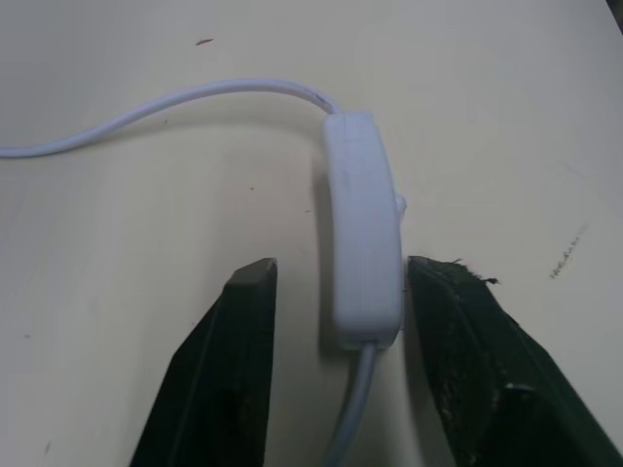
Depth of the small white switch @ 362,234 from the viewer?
Roughly 0.083 meters.
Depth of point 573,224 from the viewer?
Roughly 0.111 meters.
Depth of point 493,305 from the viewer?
Roughly 0.075 meters.
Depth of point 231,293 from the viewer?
Roughly 0.095 meters.
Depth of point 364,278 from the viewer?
Roughly 0.079 meters.
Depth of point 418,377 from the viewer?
Roughly 0.090 meters.
